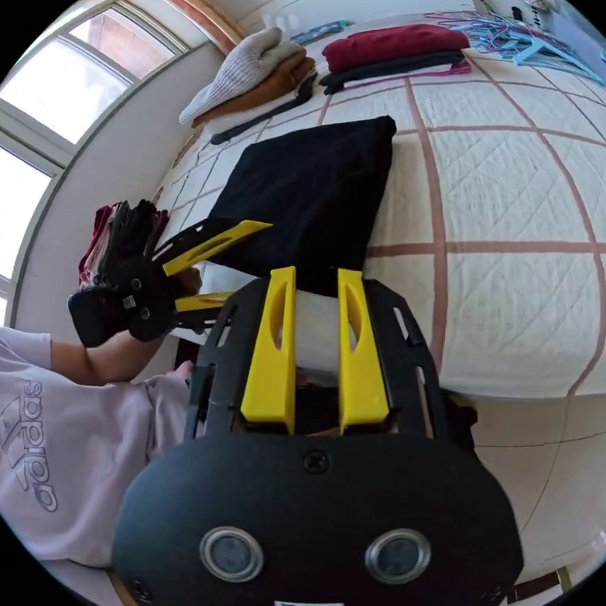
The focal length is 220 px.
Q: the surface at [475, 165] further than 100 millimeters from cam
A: Yes
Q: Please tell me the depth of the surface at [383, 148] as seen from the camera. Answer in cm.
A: 21.0 centimeters
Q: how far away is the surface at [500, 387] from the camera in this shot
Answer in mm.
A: 152 millimeters
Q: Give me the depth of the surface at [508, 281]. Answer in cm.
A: 13.9 centimeters
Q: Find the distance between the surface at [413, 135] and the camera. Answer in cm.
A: 22.3 centimeters
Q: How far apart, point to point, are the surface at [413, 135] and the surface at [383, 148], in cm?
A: 7.4 centimeters
